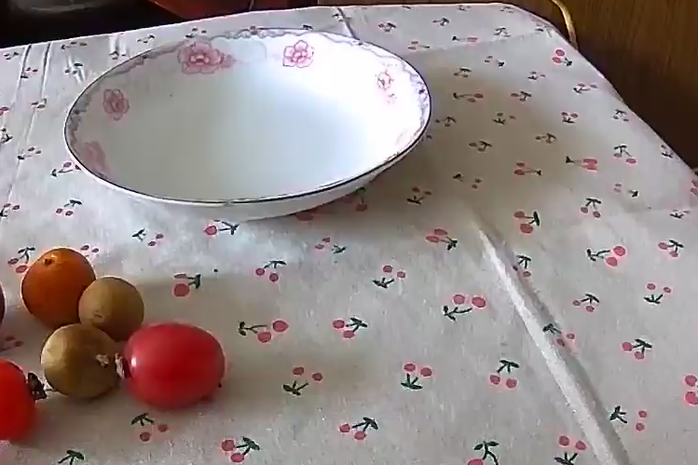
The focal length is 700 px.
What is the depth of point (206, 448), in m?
0.23
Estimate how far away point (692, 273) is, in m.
0.26
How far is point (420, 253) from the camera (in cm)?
29.2
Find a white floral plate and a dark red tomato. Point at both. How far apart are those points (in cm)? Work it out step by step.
White floral plate: at (250, 125), depth ≈ 36.6 cm
Dark red tomato: at (171, 364), depth ≈ 23.0 cm
Difference across the image ≈ 12.3 cm
Depth difference = 36.6 - 23.0 = 13.6 cm
Distance = √(difference across the image² + depth difference²) = √(12.3² + 13.6²) = 18.3 cm
